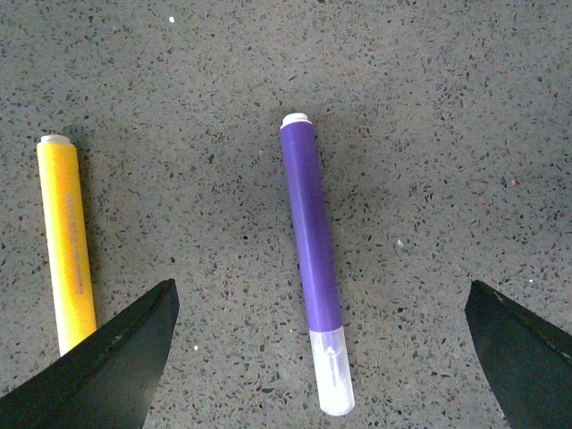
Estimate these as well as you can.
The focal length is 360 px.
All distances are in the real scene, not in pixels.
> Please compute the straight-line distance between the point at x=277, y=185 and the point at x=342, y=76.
Around 6.2cm.
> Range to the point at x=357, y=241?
Around 16.6cm.
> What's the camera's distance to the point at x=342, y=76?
Around 17.3cm.
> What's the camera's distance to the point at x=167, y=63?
Around 17.6cm.
